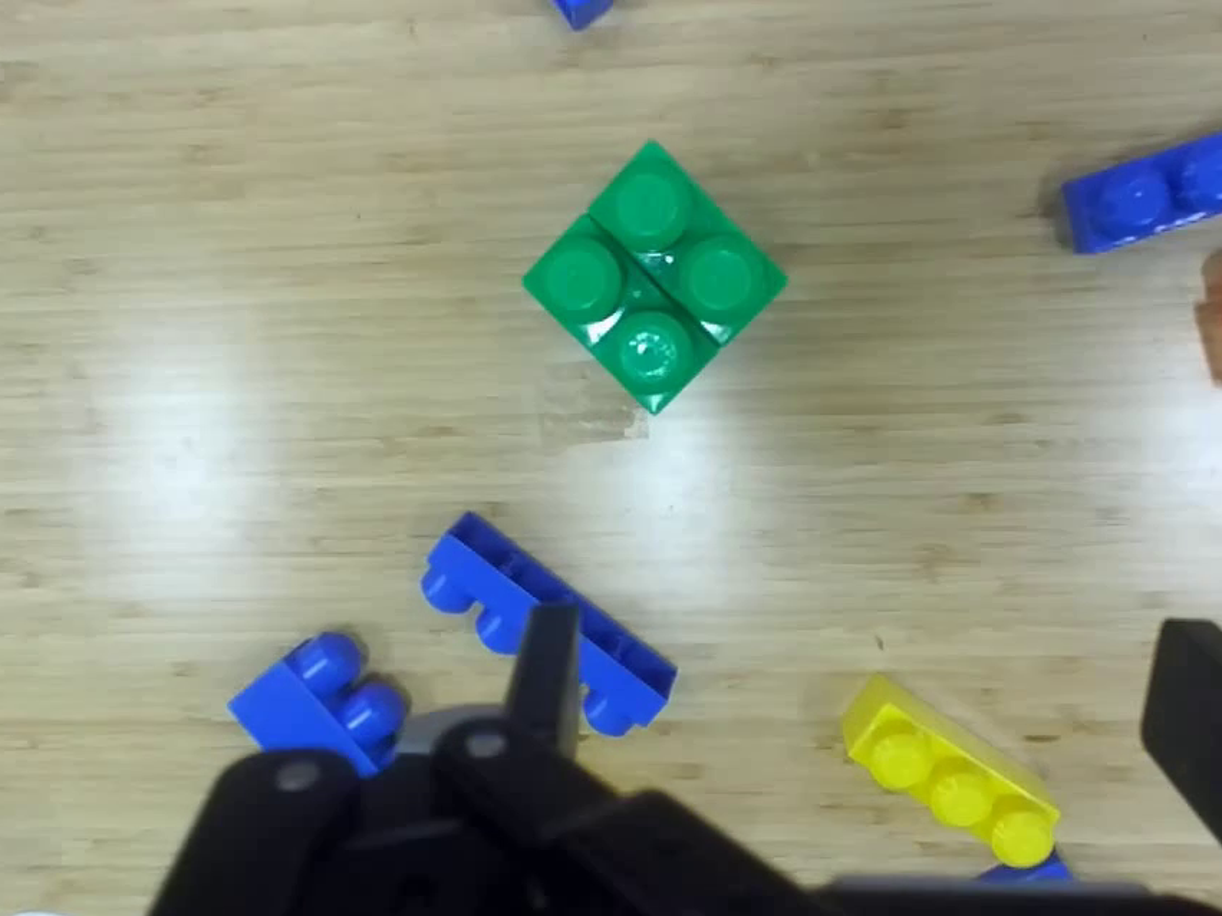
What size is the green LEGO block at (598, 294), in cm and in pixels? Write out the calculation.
Real size ≈ 6.0 cm
Edges: (550, 247), (688, 381)
Apparent size = √((688 − 550)² + (381 − 247)²) = 192 px
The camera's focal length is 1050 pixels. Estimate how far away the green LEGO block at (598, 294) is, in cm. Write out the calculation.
Depth = focal length × real size / apparent size = 1050 × 6.0 / 192 = 32.8 cm
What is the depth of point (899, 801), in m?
0.518
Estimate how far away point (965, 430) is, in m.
0.481
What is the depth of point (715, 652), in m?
0.509
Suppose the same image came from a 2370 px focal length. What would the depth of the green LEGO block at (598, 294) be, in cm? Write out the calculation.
Depth = focal length × real size / apparent size = 2370 × 6.0 / 192 = 74.1 cm
